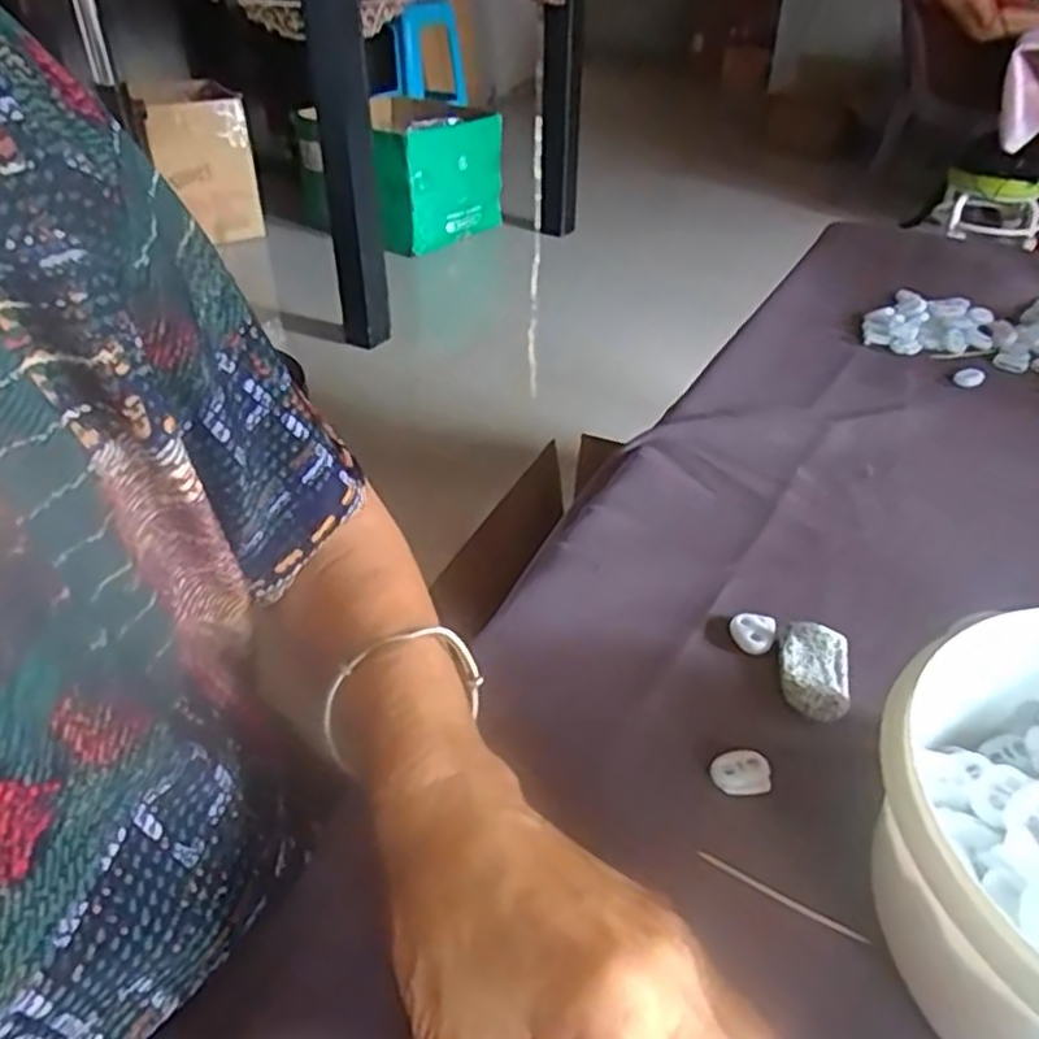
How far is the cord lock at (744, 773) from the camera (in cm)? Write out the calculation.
Opposite edges: (708, 773), (771, 773)
Physical size ≈ 2.4 cm
Size in pixels = 771 - 708 = 63 px
Focal length ≈ 820 px
Distance = focal length × physical size / size in pixels = 820 × 2.4 / 63 = 31.2 cm
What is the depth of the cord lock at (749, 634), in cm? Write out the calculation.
Opposite edges: (728, 629), (777, 629)
Physical size ≈ 2.2 cm
Size in pixels = 777 - 728 = 49 px
Distance = focal length × physical size / size in pixels = 820 × 2.2 / 49 = 36.8 cm
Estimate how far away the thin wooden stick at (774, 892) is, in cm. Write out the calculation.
Opposite edges: (697, 852), (868, 944)
Physical size ≈ 6.6 cm
Size in pixels = √((868 - 697)² + (944 - 852)²) = 194 px
Distance = focal length × physical size / size in pixels = 820 × 6.6 / 194 = 27.9 cm
